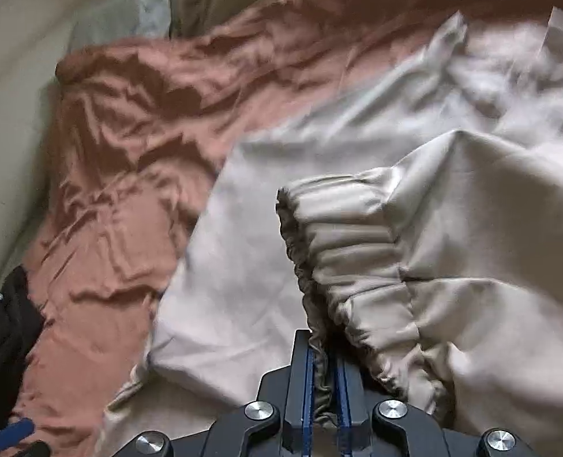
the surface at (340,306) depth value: 102 mm
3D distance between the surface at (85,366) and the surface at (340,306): 352 mm
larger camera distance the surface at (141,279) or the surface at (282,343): The surface at (141,279)
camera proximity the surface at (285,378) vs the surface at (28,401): The surface at (285,378)
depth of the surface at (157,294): 346 mm
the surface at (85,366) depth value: 335 mm
